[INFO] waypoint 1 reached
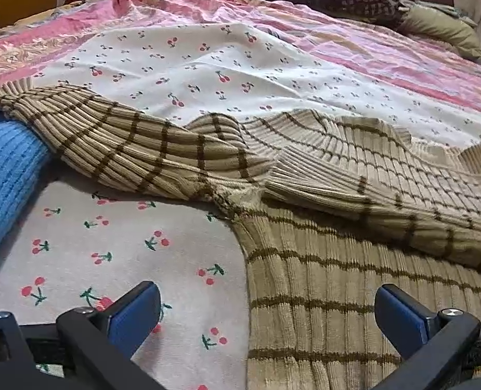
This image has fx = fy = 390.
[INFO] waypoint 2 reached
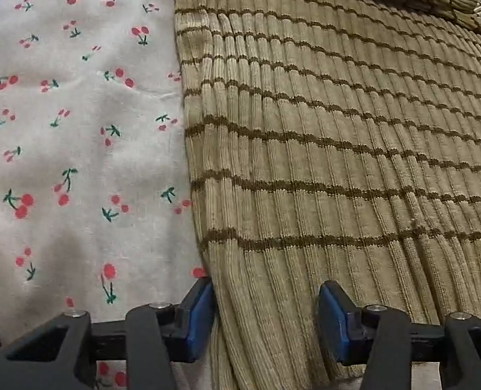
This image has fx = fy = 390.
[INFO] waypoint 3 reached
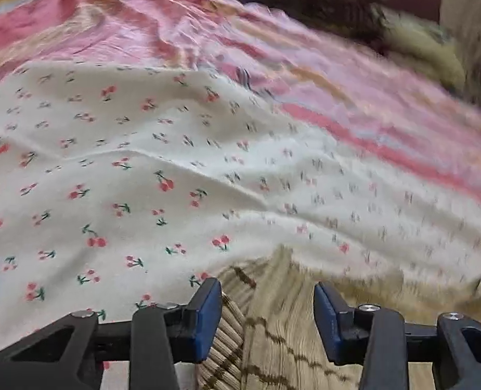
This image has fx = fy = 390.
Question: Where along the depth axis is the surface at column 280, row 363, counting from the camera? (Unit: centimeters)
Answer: 18.7

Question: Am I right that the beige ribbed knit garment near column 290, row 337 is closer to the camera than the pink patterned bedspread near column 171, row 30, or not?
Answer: Yes.

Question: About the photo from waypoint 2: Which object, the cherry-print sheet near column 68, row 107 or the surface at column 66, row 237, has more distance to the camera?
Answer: cherry-print sheet near column 68, row 107

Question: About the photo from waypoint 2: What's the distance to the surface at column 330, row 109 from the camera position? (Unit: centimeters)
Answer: 21.3

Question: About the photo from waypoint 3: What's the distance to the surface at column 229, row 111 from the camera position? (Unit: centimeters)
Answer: 39.5

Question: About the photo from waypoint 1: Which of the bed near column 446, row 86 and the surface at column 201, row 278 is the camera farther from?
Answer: bed near column 446, row 86

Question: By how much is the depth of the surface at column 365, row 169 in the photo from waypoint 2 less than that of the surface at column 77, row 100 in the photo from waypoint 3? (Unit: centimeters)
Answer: 15.7

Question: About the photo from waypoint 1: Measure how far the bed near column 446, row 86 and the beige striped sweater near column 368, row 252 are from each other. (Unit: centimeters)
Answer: 56.4

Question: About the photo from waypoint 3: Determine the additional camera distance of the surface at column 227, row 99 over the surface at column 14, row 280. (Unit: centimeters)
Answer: 20.5

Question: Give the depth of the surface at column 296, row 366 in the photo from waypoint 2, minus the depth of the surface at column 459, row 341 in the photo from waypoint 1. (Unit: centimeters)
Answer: 6.6

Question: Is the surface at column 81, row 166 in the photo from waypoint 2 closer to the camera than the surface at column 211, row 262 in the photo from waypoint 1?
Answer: Yes.

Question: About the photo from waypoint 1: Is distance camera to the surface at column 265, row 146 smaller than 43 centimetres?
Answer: Yes.

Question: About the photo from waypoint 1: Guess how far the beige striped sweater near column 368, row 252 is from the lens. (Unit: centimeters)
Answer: 20.2

